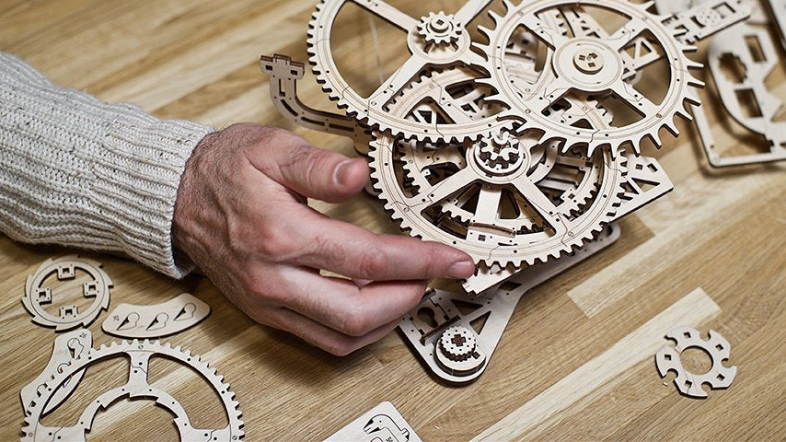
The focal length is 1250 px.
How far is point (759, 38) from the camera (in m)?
0.82
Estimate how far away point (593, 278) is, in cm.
71.3
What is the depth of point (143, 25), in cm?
81.4
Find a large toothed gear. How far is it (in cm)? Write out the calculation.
Location: (492, 201)
Opposite edges: (374, 183), (613, 214)
Size in pixels = sqrt((613 - 374)**2 + (214 - 183)**2) = 241 px
Actual size ~ 12.8 cm
Depth = focal length * actual size / size in pixels = 1250 * 12.8 / 241 = 66.4 cm
